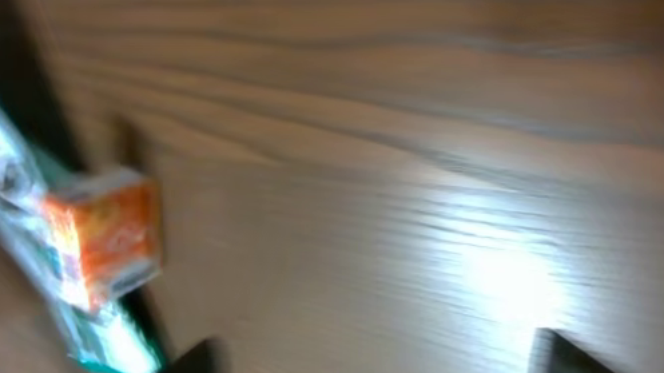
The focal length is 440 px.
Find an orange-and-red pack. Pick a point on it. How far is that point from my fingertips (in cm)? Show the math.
Where the fingertips would meet: pixel (372, 371), depth: about 9.5 cm
Orange-and-red pack: pixel (102, 214), depth: about 23.5 cm
Ahead = object depth - fingertip depth = 23.5 - 9.5 = 14.0 cm
Right of the fingertips: about -14.7 cm
Down from the fingertips: about -3.3 cm
Distance = sqrt(ahead^2 + right^2 + down^2) = sqrt(14.0^2 + (-14.7)^2 + (-3.3)^2) = 20.6 cm
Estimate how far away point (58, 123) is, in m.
0.285
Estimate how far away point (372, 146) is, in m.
0.179
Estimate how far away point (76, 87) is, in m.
0.259
